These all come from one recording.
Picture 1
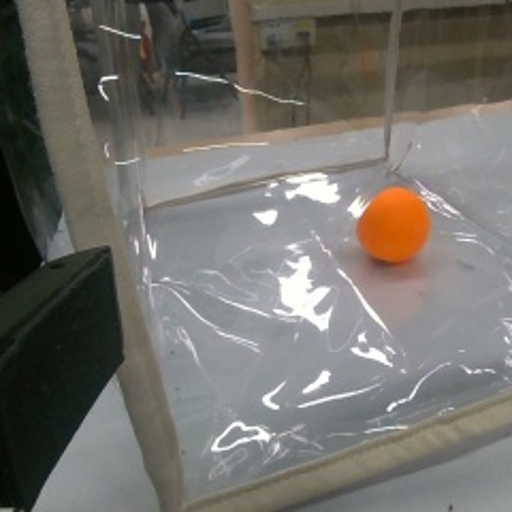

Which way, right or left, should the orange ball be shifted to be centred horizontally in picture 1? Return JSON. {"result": "left"}
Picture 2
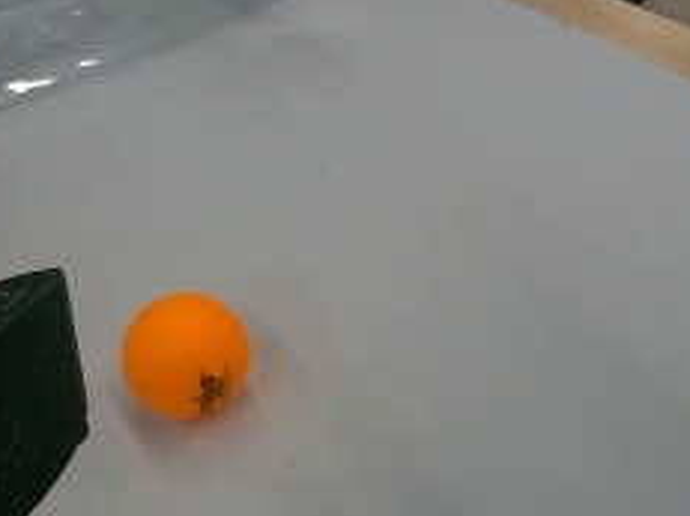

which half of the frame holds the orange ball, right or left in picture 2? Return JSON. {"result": "left"}
